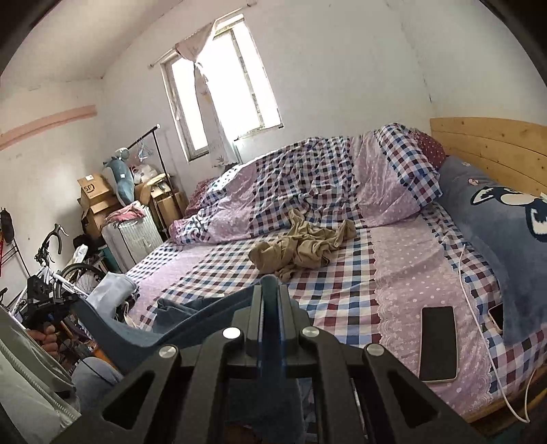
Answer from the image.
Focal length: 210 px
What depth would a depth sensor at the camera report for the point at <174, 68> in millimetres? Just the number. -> 1385
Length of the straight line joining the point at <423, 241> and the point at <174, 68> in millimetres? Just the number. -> 2344
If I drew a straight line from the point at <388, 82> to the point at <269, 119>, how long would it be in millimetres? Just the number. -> 978
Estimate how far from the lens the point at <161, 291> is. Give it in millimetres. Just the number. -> 691
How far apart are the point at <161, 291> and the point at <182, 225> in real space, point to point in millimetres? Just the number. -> 610
